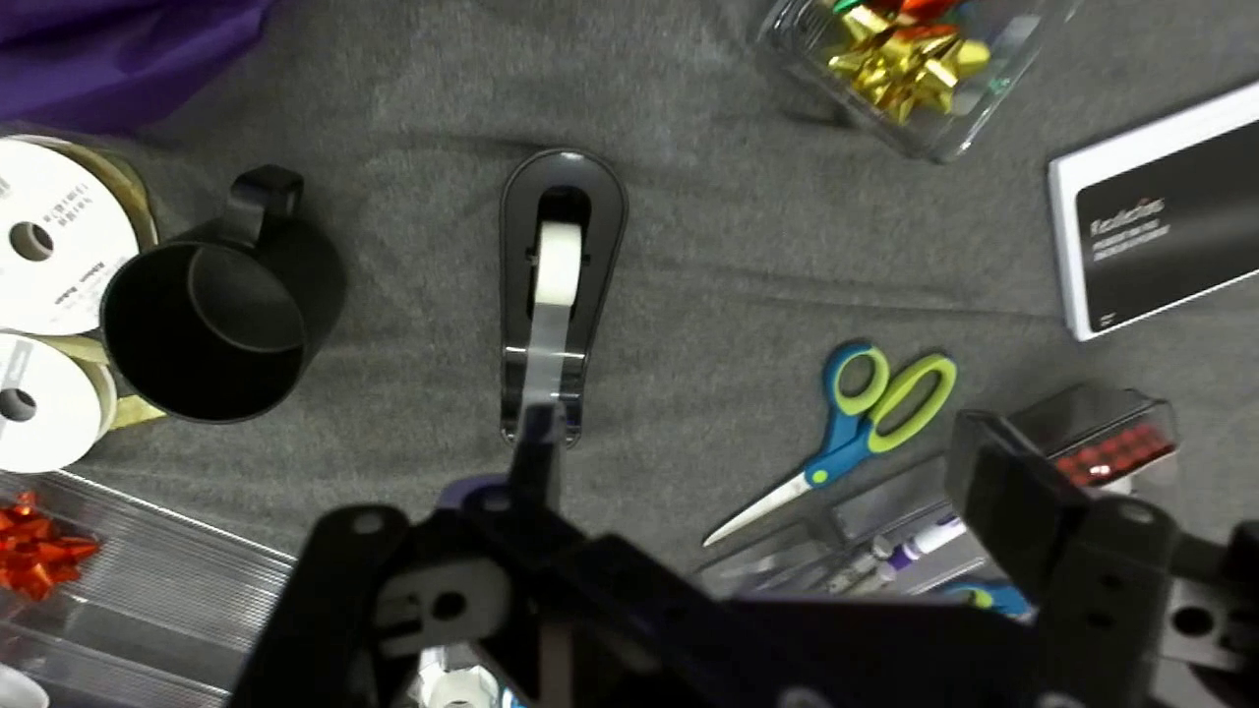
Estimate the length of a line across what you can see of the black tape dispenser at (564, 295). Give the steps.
Real size ≈ 5.6 cm
Edges: (499, 295), (605, 295)
Apparent size = 605 - 499 = 106 px
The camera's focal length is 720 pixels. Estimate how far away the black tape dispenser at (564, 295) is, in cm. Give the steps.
Distance from the camera = focal length * real size / apparent size = 720 * 5.6 / 106 = 38.0 cm
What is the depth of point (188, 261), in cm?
37.1
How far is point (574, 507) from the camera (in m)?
0.490
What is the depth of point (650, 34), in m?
0.392
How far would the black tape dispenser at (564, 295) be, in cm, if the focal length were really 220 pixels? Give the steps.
Distance from the camera = focal length * real size / apparent size = 220 * 5.6 / 106 = 11.6 cm
